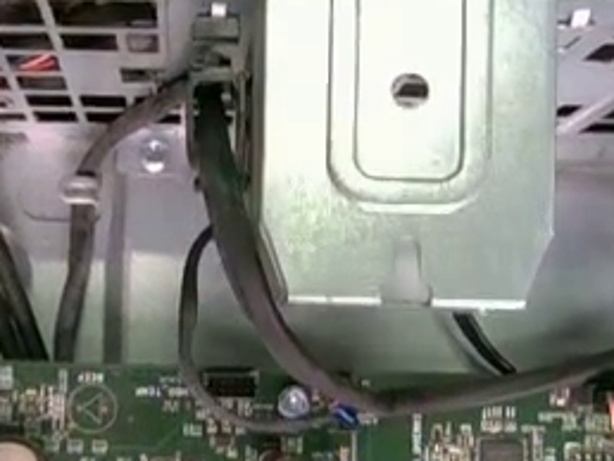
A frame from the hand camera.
> What distance separates the metal drive cage at (410,65) from the camera?
16.6 centimetres
> Which is nearer in depth, pixel (94,141) or pixel (370,402)?
pixel (370,402)
> Please report how much more distance separates the camera from pixel (474,424) than from pixel (458,79).
7.5 centimetres
> Which is farther out, pixel (170,364) or pixel (496,146)?
pixel (170,364)
> How much distance separates the camera from pixel (310,74)?
16.4 centimetres
> distance from pixel (474,424) to pixel (310,74)?
11.5 centimetres
> Could you work out the distance between the metal drive cage at (410,65) and pixel (458,79)?
0.8 centimetres
> How far is it from pixel (496,146) over to pixel (170,364)?
11.5 centimetres
